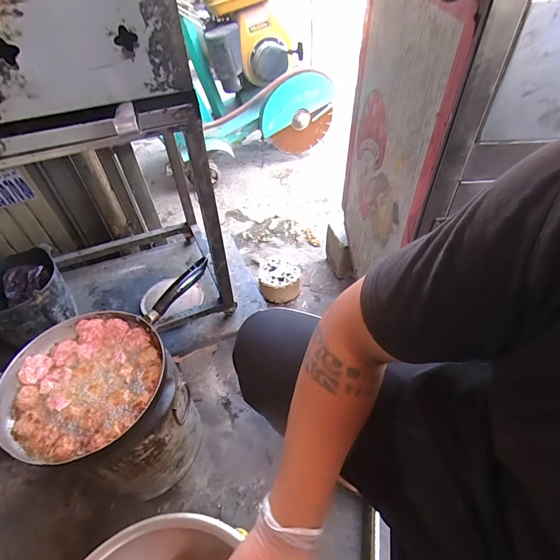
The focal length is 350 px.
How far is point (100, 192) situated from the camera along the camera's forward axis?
1048 millimetres

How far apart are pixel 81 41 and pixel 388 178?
1.646 feet

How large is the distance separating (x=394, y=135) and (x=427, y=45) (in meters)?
0.177

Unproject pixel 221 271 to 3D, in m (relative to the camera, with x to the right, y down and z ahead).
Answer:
(-0.142, -0.022, 0.836)

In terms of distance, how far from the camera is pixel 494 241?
0.693ft

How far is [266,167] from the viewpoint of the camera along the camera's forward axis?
204.5 cm

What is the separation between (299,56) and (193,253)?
3.888ft

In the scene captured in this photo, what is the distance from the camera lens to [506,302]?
0.210m

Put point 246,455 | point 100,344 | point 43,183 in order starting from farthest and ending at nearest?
point 43,183 → point 246,455 → point 100,344

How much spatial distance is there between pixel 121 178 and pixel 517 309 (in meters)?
1.112

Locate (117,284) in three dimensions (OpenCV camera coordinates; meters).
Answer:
(-0.534, 0.014, 1.140)

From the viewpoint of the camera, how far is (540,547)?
23.3 cm

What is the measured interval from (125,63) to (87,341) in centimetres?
51.4

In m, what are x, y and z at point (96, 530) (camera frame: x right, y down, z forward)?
(-0.414, 0.564, 0.779)

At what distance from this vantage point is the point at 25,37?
0.440 metres

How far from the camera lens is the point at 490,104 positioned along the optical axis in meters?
0.356

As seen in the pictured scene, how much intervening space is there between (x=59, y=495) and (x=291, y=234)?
117.2 cm

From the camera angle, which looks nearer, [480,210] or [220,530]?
[480,210]

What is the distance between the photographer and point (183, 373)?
1.009 m

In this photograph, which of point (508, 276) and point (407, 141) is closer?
point (508, 276)

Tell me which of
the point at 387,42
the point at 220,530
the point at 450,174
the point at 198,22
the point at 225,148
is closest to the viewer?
the point at 450,174

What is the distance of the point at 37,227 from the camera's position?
108.3 cm

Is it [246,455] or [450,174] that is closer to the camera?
[450,174]
